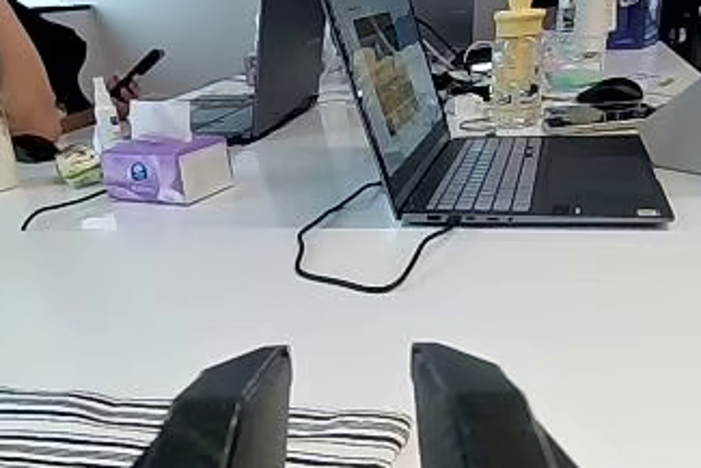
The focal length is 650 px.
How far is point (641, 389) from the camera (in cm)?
37.0
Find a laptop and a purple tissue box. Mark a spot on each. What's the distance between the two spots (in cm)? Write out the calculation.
Laptop: at (499, 180), depth ≈ 70.3 cm
Purple tissue box: at (143, 169), depth ≈ 74.6 cm
Gap across the image ≈ 39.7 cm
Depth gap = 74.6 - 70.3 = 4.3 cm
Distance = sqrt(gap across the image^2 + depth gap^2) = sqrt(39.7^2 + 4.3^2) = 39.9 cm
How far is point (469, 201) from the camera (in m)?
0.64
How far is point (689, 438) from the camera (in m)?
0.33
